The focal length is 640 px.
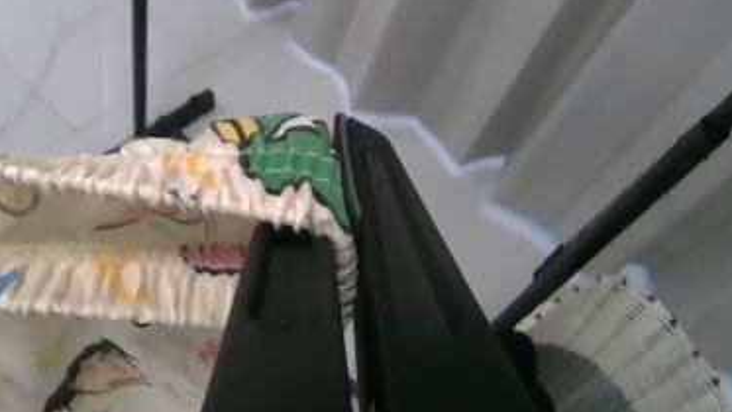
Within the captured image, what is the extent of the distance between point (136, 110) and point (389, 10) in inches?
21.43

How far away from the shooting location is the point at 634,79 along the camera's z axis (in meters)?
1.111

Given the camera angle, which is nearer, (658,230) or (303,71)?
(658,230)

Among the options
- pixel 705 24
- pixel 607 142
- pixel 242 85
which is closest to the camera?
pixel 705 24

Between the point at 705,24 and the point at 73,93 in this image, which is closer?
the point at 705,24

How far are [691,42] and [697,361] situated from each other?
0.500m

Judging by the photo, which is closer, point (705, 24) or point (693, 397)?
point (693, 397)

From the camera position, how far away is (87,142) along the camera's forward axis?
1.208 meters

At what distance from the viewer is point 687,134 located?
22.24 inches

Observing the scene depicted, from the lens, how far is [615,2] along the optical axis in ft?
3.555

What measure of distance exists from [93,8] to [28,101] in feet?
1.034

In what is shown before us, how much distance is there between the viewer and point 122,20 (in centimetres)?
141.0

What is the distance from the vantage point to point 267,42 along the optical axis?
1.511 metres

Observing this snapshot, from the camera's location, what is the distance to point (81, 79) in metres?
1.289

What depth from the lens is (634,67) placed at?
1095 mm

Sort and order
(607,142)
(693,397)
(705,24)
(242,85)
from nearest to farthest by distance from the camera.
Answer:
1. (693,397)
2. (705,24)
3. (607,142)
4. (242,85)

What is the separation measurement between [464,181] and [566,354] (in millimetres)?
588

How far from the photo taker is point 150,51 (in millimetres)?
1385

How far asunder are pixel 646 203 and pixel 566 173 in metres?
0.702

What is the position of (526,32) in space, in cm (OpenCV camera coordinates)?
(29.1, -31.9, 118.8)

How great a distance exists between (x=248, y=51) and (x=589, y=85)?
0.758 m

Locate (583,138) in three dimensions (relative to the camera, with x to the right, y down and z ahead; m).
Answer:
(0.401, -0.129, 1.238)

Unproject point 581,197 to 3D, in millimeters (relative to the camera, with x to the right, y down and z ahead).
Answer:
(423, -21, 1330)
